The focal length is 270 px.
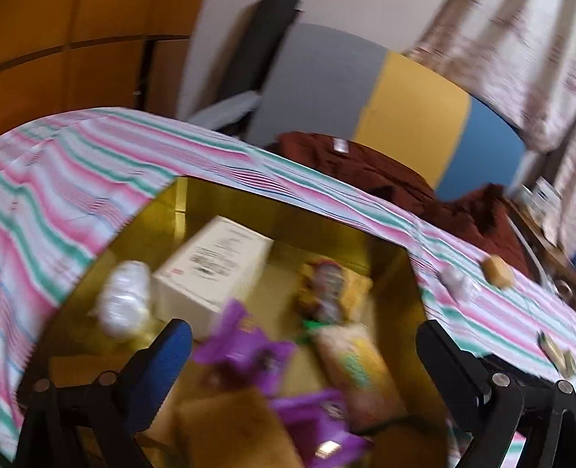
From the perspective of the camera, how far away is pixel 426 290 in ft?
1.032

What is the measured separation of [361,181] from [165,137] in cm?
58.4

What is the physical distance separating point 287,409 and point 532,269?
1019mm

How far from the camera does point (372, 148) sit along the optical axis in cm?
91.8

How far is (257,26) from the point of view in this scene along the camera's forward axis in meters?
0.843

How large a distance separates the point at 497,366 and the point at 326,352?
13.8cm

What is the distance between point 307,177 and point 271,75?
25.44 inches

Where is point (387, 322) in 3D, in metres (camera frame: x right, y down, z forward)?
(0.107, 0.095, 0.266)

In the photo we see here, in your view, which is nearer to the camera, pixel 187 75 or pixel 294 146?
pixel 294 146

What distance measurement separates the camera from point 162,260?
0.244 m

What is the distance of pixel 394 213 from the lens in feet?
1.493

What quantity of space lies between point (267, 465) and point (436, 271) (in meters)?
0.354

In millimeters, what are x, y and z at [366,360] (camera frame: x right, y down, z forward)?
(62, 102, 193)

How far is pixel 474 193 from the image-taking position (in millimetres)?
748

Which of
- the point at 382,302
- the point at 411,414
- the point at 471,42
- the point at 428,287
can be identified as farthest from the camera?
the point at 471,42

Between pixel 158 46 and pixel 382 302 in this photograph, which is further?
pixel 158 46

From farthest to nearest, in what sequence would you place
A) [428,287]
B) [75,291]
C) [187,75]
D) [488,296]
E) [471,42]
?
[187,75]
[471,42]
[488,296]
[428,287]
[75,291]

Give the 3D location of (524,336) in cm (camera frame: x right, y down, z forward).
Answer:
(42.4, 18.3, 31.6)

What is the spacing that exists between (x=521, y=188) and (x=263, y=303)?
5.366ft

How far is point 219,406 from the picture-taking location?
132 millimetres

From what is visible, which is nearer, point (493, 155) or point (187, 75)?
point (493, 155)

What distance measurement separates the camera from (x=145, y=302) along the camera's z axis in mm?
178

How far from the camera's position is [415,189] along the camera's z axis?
89.6 cm
